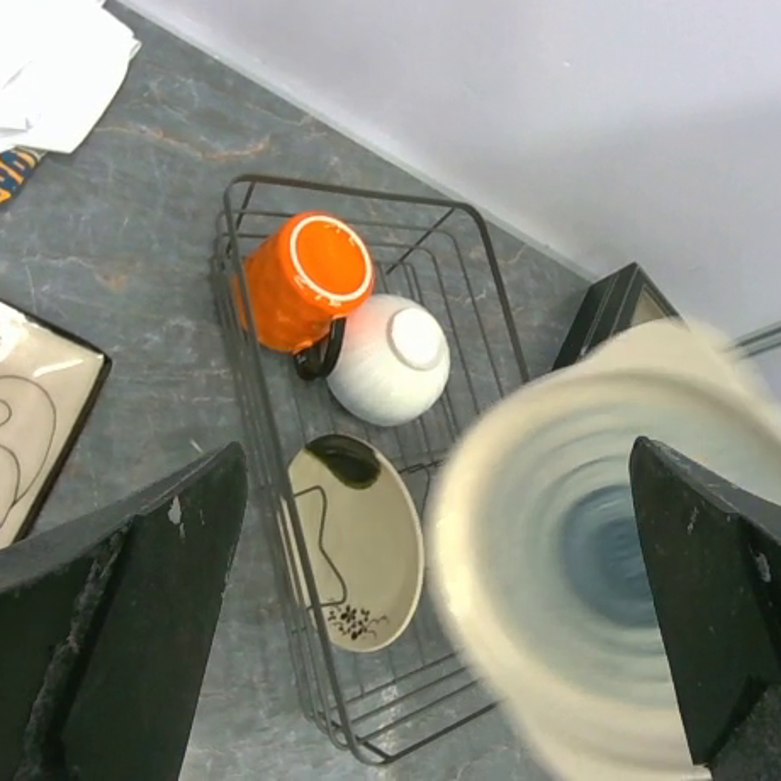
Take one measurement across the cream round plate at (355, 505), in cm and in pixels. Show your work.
Real span ≈ 14.3 cm
Edges: (334, 435), (390, 641)
Span in the image = √((390 − 334)² + (641 − 435)²) = 213 px
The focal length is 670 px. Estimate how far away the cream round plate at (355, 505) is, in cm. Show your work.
Distance = focal length × real span / span in the image = 670 × 14.3 / 213 = 45.0 cm
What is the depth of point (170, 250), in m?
0.540
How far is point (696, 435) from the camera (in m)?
0.261
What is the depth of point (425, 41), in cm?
63.0
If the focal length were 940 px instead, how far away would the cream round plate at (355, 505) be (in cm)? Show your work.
Distance = focal length × real span / span in the image = 940 × 14.3 / 213 = 63.1 cm
